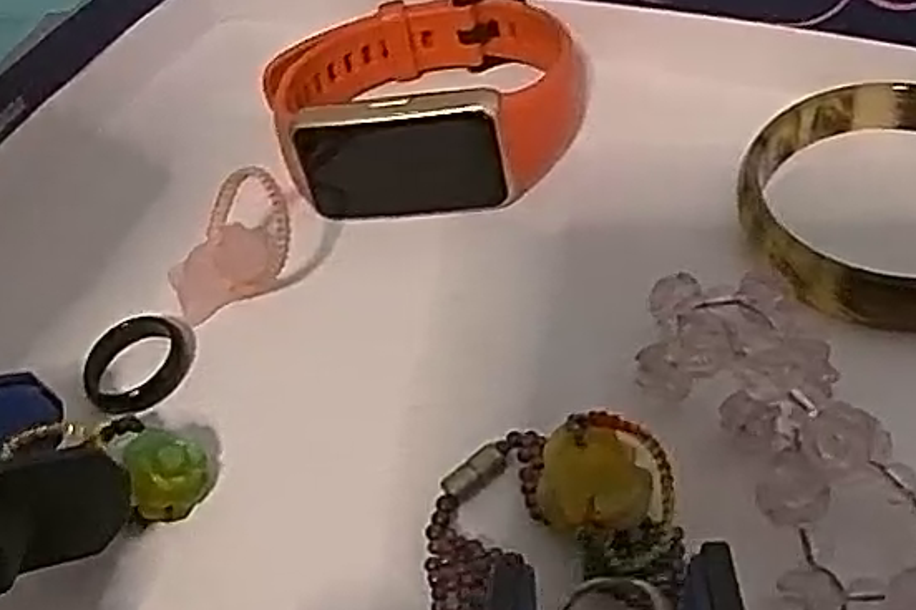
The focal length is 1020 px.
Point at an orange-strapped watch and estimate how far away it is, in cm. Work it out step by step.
Position in the image: (463, 150)
Endpoints: (278, 122), (585, 89)
Apparent size = √((585 - 278)² + (122 - 89)²) = 309 px
True size ≈ 6.1 cm
Depth = focal length · true size / apparent size = 1020 · 6.1 / 309 = 20.1 cm
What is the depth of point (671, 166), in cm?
20.2
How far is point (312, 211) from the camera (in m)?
0.207
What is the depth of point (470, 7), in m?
0.225
